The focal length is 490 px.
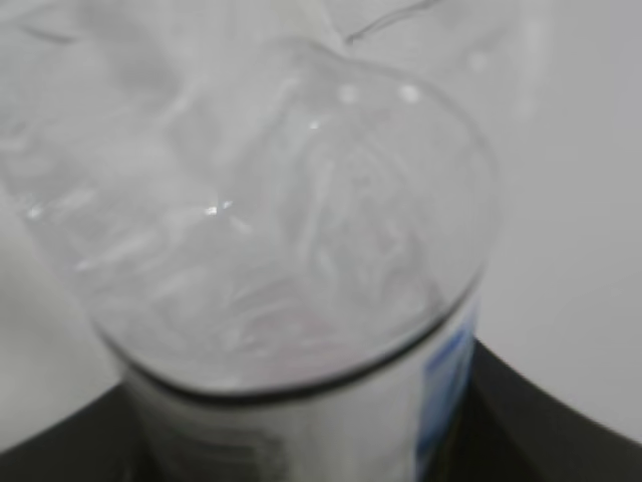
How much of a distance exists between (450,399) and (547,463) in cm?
2.2

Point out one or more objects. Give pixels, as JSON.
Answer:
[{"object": "bottle", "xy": [271, 231]}]

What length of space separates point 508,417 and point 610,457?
14mm

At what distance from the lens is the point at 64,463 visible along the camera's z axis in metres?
0.060

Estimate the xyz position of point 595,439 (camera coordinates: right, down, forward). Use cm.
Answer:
(3.5, 2.8, 6.4)

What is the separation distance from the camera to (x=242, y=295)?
0.234 metres

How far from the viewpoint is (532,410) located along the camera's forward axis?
0.236 feet

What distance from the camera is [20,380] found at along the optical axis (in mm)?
168

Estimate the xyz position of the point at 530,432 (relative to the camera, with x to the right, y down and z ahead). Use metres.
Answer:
(0.027, 0.028, 0.066)

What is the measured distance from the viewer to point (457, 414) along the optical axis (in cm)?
7.5

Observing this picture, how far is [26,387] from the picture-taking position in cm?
16.8

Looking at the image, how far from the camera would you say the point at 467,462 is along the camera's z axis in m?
0.069

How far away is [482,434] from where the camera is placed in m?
0.066
